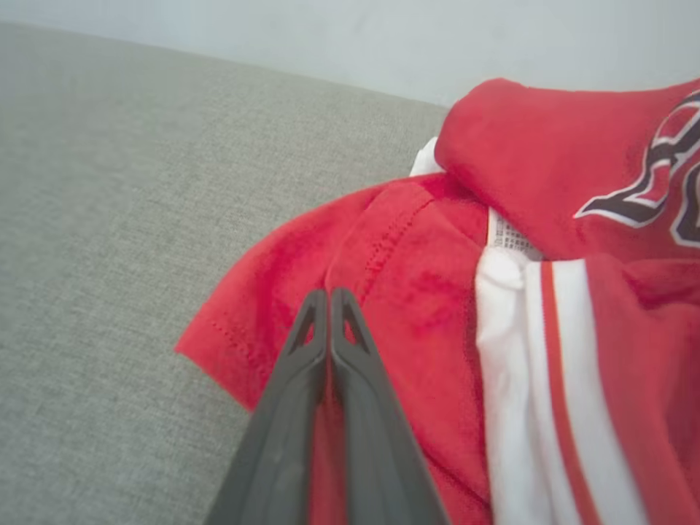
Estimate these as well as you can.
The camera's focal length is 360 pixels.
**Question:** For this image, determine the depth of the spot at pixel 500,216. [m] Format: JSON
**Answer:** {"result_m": 0.165}

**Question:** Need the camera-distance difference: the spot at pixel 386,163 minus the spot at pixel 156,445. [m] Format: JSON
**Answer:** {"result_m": 0.103}

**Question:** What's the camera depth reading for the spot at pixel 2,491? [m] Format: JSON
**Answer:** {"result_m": 0.093}

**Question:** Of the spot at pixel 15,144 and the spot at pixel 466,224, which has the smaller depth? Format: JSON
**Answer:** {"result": "spot at pixel 466,224"}

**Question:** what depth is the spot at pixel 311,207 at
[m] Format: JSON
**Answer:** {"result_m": 0.176}

